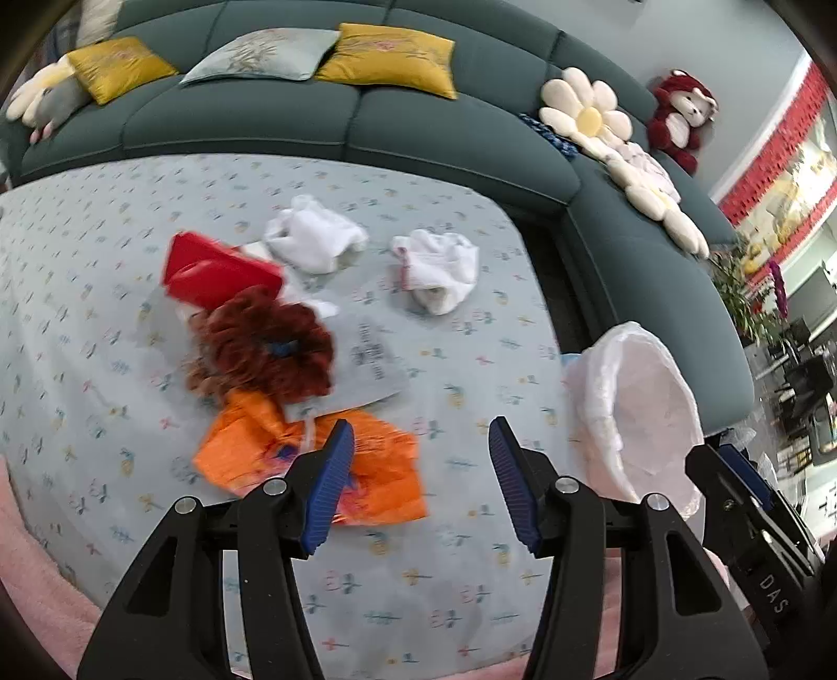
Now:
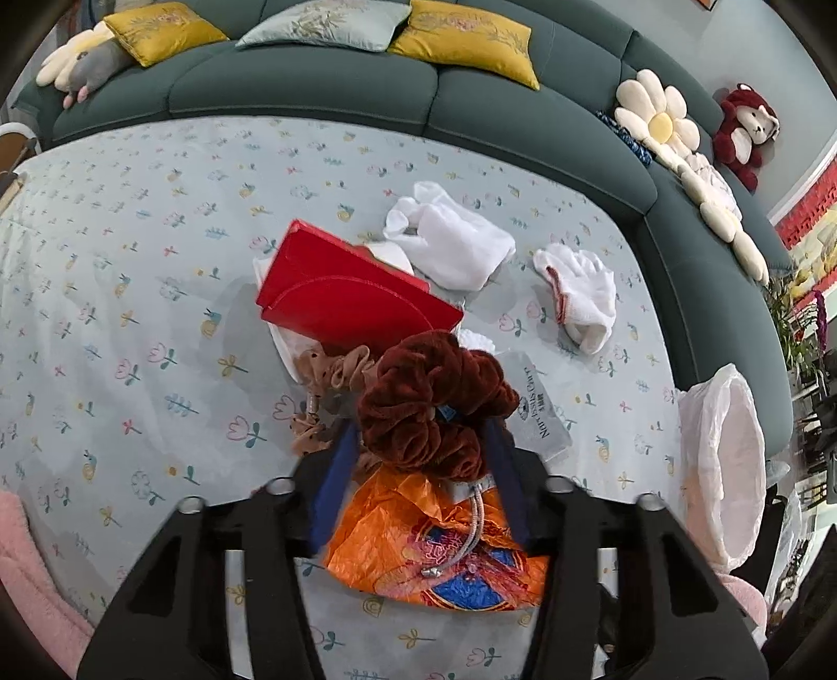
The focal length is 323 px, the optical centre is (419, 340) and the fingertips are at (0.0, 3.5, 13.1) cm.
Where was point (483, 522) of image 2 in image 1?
[313, 440]
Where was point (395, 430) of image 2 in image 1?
[222, 350]
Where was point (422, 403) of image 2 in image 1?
[239, 330]
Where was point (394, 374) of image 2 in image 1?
[223, 314]
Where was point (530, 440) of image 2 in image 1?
[365, 381]
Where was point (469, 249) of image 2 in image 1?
[320, 240]
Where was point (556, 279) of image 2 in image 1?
[405, 255]
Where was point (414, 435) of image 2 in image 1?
[233, 352]
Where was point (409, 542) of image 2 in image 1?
[261, 456]
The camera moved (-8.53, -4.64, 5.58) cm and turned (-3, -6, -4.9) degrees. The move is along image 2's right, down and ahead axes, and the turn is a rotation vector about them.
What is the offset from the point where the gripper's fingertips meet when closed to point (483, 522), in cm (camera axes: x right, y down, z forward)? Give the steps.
Same point in image 1: (313, 440)
Lens distortion: too large to triangulate
Estimated depth ≈ 14.7 cm
Right of the camera ≈ 3.3 cm
Down from the camera ≈ 9.5 cm
Offset = (right, down, depth) - fingertips = (3.3, 9.5, 14.7) - (0.0, 3.5, 13.1) = (3.3, 6.0, 1.6) cm
Between the fingers? no
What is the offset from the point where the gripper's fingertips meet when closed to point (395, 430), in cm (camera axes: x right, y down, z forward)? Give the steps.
Same point in image 1: (222, 350)
Lens distortion: too large to triangulate
Estimated depth ≈ 11.7 cm
Right of the camera = (x - centre x) × depth / focal length = (395 - 419) × 11.7 / 323 = -0.9 cm
Down from the camera = (y - centre y) × depth / focal length = (430 - 340) × 11.7 / 323 = 3.3 cm
Offset = (right, down, depth) - fingertips = (-0.9, 3.3, 11.7) - (0.0, 3.5, 13.1) = (-0.9, -0.2, -1.4) cm
Between the fingers? yes
